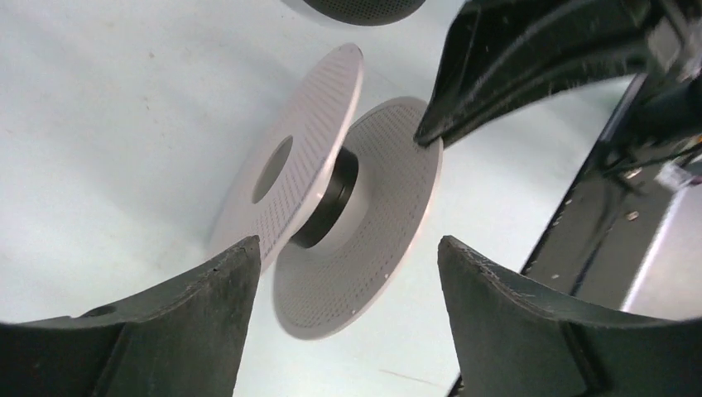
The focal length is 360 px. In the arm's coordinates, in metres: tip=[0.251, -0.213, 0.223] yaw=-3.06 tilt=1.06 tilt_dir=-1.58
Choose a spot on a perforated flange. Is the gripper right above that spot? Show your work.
Perforated flange: pixel (328, 285)
Where the gripper would land: (331, 251)
Offset right in the image ~ -0.003 m
Offset up in the image ~ -0.022 m
Image right, in the arm's axes = (cos(yaw), sin(yaw)) = (cos(-3.06), sin(-3.06)) = (-0.997, -0.082)
Image up, in the arm's axes = (-sin(yaw), cos(yaw)) = (0.082, -0.997)
Move = offset right * image right + offset up * image up = -0.003 * (-0.997, -0.082) + (-0.022) * (0.082, -0.997) = (0.001, 0.022) m
Target = tip + move = (0.251, -0.213) + (0.001, 0.022) = (0.252, -0.191) m
Distance to move = sqrt(0.001**2 + 0.022**2) = 0.022 m
Lined up (within 0.02 m)? 0.022 >= 0.02, so no
